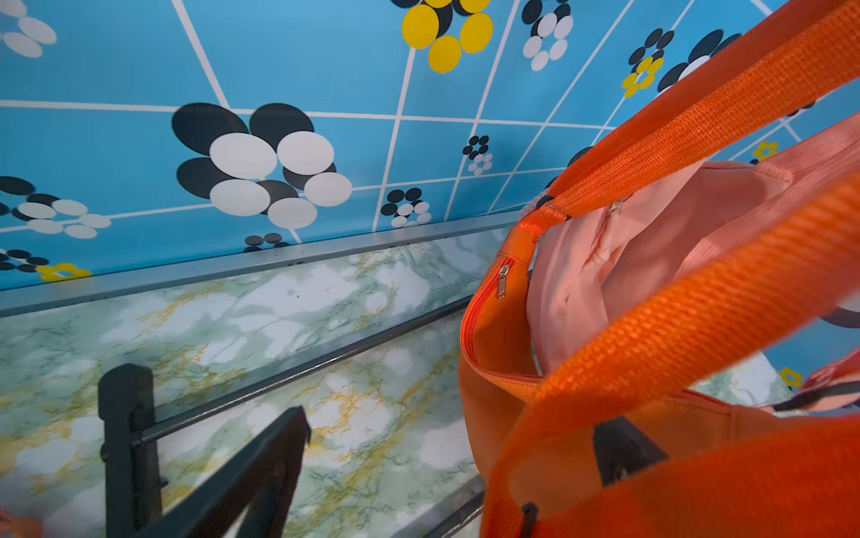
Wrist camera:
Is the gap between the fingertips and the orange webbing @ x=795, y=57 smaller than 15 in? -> yes
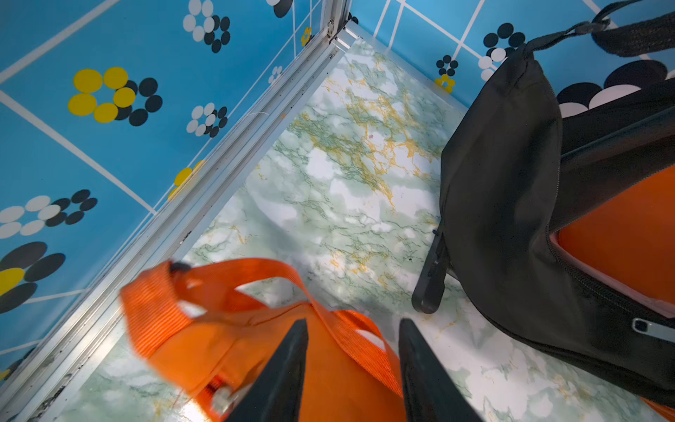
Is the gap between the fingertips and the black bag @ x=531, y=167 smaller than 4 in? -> no
